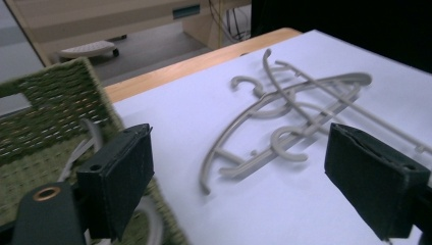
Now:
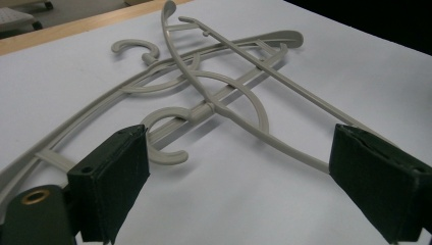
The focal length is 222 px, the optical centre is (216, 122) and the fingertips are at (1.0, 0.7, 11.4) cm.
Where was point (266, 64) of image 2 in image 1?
[344, 98]
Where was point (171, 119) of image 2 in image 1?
[288, 134]
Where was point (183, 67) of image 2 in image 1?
[289, 99]
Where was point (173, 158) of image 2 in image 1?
[299, 157]
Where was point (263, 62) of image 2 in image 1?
[342, 96]
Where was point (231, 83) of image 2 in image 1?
[323, 111]
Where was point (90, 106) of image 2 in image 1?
[232, 122]
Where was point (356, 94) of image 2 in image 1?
[420, 122]
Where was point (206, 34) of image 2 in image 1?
[298, 74]
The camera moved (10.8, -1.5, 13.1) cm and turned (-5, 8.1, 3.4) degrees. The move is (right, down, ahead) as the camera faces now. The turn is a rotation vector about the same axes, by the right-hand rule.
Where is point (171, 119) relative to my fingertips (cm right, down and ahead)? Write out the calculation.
Match in image 1: (288, 134)
Lens distortion: small
With the camera's turn undone = (288, 134) rotated by (5, -8.1, -3.4) degrees = (255, 111)
Disparity in x = 255 - 171 = 84 px
Pixels from centre = 255 - 216 = 39 px
Depth = (focal length * move right - pixels from centre * move ahead) / disparity = (222 * 10.8 - 39 * 13.1) / 84 = (2397.6 - 510.9) / 84 = 1886.7 / 84 = 22.5 cm
Right of the camera = (x - centre x) * depth / focal length = (171 - 216) * 22.5 / 222 = -4.6 cm
Down from the camera = (y - centre y) * depth / focal length = (119 - 122) * 22.5 / 222 = -0.3 cm
From the fingertips = (right, down, depth) - fingertips = (-4.6, -0.3, 22.5) - (1.0, 0.7, 11.4) = (-5.6, -1.0, 11.1) cm
Would closing now pinch that exact spot? no
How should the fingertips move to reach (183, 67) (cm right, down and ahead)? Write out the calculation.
Match in image 1: (289, 99)
Lens distortion: small
With the camera's turn undone = (289, 99) rotated by (5, -8.1, -3.4) degrees = (254, 77)
Disparity in x = 254 - 183 = 71 px
Pixels from centre = 254 - 216 = 38 px
Depth = (focal length * move right - pixels from centre * move ahead) / disparity = (222 * 10.8 - 38 * 13.1) / 71 = (2397.6 - 497.8) / 71 = 1899.8 / 71 = 26.8 cm
Right of the camera = (x - centre x) * depth / focal length = (183 - 216) * 26.8 / 222 = -4.0 cm
Down from the camera = (y - centre y) * depth / focal length = (67 - 122) * 26.8 / 222 = -6.6 cm
From the fingertips = (right, down, depth) - fingertips = (-4.0, -6.6, 26.8) - (1.0, 0.7, 11.4) = (-5.0, -7.3, 15.4) cm
Would closing now pinch that exact spot? no
